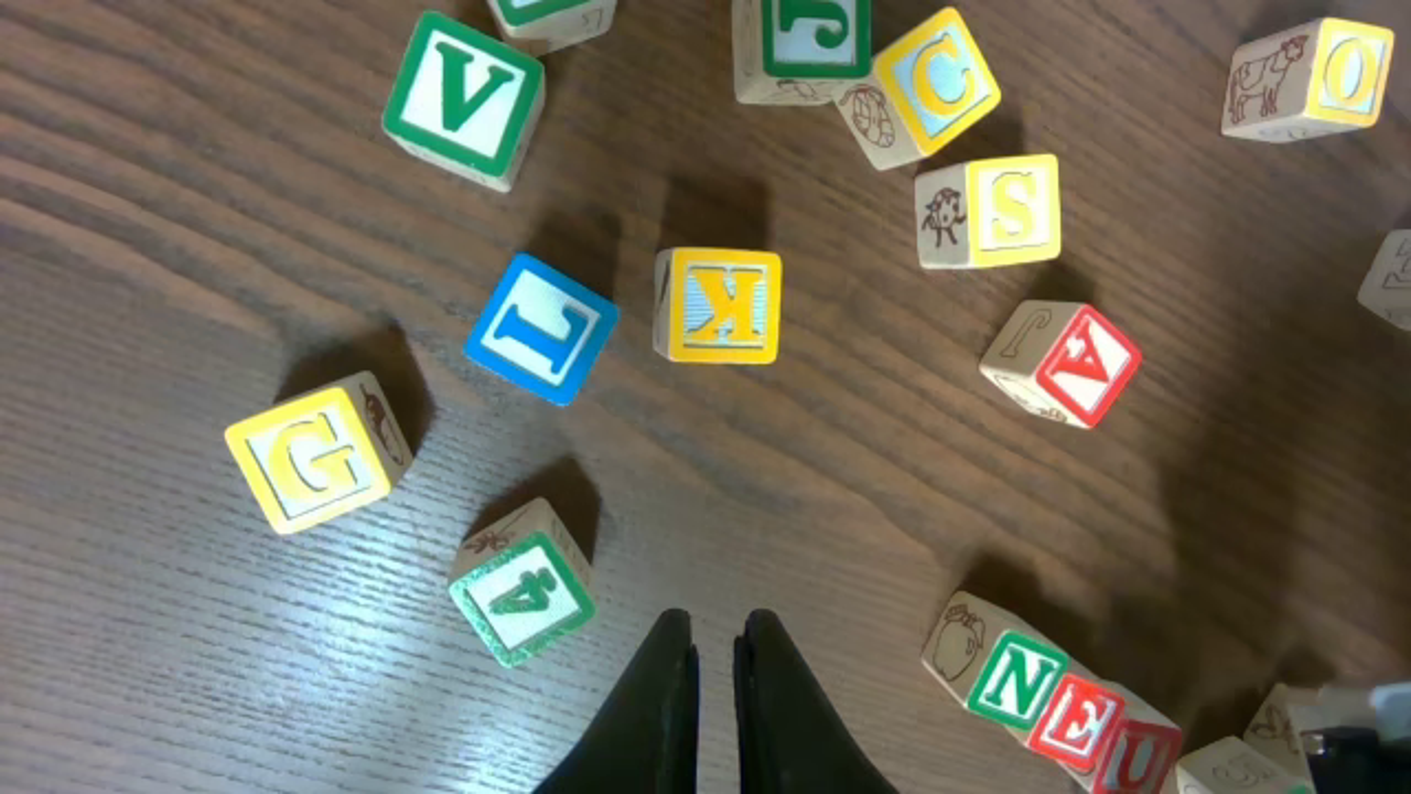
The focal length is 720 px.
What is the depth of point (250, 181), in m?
0.188
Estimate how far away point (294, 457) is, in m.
0.173
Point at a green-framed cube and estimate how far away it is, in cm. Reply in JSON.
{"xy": [801, 36], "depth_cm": 18.4}
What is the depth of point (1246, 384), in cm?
27.0
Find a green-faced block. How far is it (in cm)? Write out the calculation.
Pixel: (1026, 664)
Edge pixels: (997, 720), (1038, 642)
Span in the image = √((1038 - 997)² + (720 - 642)²) = 88 px
Physical span ≈ 2.9 cm
Distance from the camera = focal length · physical span / span in the image = 720 · 2.9 / 88 = 23.7 cm
